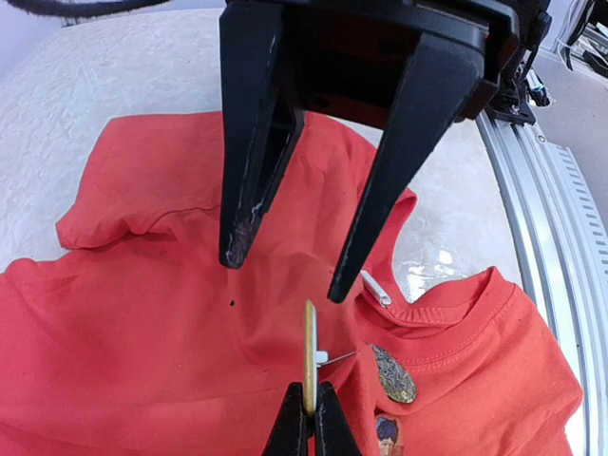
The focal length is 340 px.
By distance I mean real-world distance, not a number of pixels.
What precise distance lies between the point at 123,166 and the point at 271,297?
6.88 inches

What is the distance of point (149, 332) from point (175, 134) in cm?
17.5

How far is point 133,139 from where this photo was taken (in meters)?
0.274

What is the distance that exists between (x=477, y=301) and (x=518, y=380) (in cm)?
6.3

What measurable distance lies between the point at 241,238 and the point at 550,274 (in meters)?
0.260

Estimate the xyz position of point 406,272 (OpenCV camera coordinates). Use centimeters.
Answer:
(7.0, 3.0, 22.3)

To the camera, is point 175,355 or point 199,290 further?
point 199,290

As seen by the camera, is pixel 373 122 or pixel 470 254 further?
pixel 470 254

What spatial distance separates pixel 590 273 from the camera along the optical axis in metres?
0.225

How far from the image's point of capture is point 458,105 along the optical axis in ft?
0.246

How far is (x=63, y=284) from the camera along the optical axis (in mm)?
196

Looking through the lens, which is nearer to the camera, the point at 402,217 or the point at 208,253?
the point at 208,253

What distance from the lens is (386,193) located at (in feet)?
0.266

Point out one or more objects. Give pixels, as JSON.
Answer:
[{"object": "brooch", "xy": [309, 356]}]

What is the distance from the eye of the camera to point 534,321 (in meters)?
0.194

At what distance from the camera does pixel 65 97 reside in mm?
323

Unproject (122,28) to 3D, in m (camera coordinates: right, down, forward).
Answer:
(-0.300, -0.329, 0.426)

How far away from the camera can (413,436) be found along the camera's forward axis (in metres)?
0.162
